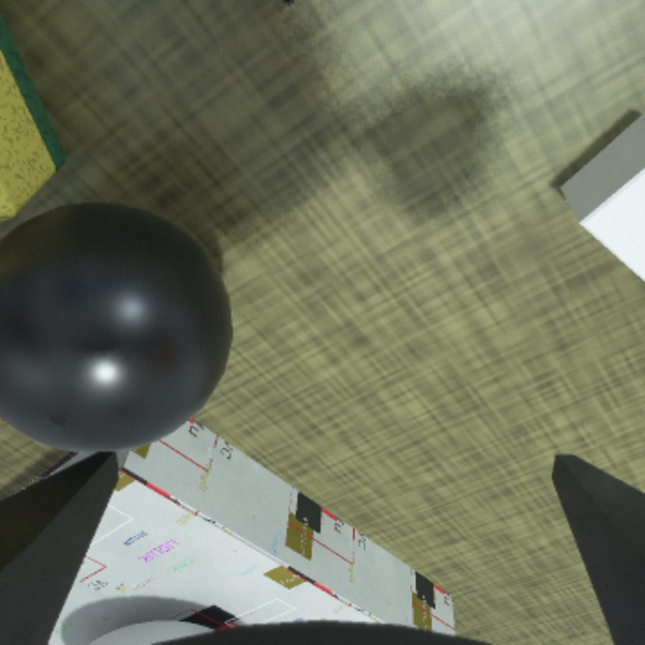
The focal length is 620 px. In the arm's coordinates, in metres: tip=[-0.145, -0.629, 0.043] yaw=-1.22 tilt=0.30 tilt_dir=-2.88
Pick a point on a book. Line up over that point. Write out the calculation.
Book: pixel (230, 550)
Spot straight below the gripper: (350, 218)
Error right in the picture ≈ -0.042 m
Error up in the picture ≈ -0.121 m
Picture right, in the arm's axes = (cos(yaw), sin(yaw)) = (cos(-1.22), sin(-1.22)) = (0.344, -0.939)
Picture up, in the arm's axes = (-sin(yaw), cos(yaw)) = (0.939, 0.344)
Move = error right · picture right + error up · picture up = -0.042 · (0.344, -0.939) + (-0.121) · (0.939, 0.344) = (-0.128, -0.002) m
Goal = tip + move = (-0.145, -0.629) + (-0.128, -0.002) = (-0.273, -0.631) m
Length of the move = √((-0.128)² + (-0.002)²) = 0.128 m
Lined up to begin with (within 0.02 m)? 0.128 ≥ 0.02, so no
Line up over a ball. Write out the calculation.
Ball: pixel (95, 328)
Spot straight below the gripper: (350, 218)
Error right in the picture ≈ -0.054 m
Error up in the picture ≈ 0.004 m
Picture right, in the arm's axes = (cos(yaw), sin(yaw)) = (cos(-1.22), sin(-1.22)) = (0.344, -0.939)
Picture up, in the arm's axes = (-sin(yaw), cos(yaw)) = (0.939, 0.344)
Move = error right · picture right + error up · picture up = -0.054 · (0.344, -0.939) + 0.004 · (0.939, 0.344) = (-0.015, 0.052) m
Goal = tip + move = (-0.145, -0.629) + (-0.015, 0.052) = (-0.160, -0.577) m
Length of the move = √((-0.015)² + 0.052²) = 0.054 m
Lined up to begin with (within 0.02 m)? 0.054 ≥ 0.02, so no
